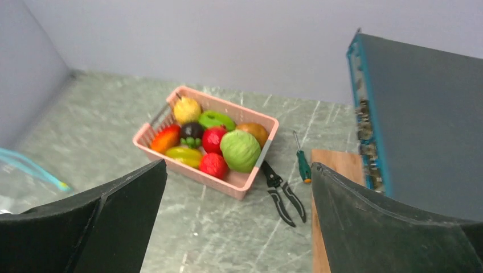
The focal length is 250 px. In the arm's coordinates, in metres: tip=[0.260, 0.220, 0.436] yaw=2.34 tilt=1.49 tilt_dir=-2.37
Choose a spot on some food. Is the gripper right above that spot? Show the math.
Food: at (238, 145)
Going straight down, the gripper lands at: (247, 268)
Error right in the image: about -0.017 m
Error up in the image: about 0.220 m
Image right, in the arm's axes = (cos(yaw), sin(yaw)) = (cos(2.34), sin(2.34)) = (-0.696, 0.718)
Image up, in the arm's axes = (-sin(yaw), cos(yaw)) = (-0.718, -0.696)
Move = error right * image right + error up * image up = -0.017 * (-0.696, 0.718) + 0.220 * (-0.718, -0.696) = (-0.146, -0.165) m
New position = tip + move = (0.260, 0.220) + (-0.146, -0.165) = (0.114, 0.055) m
Length of the move = sqrt((-0.146)^2 + (-0.165)^2) = 0.220 m
Lined up (within 0.02 m)? 0.220 >= 0.02, so no
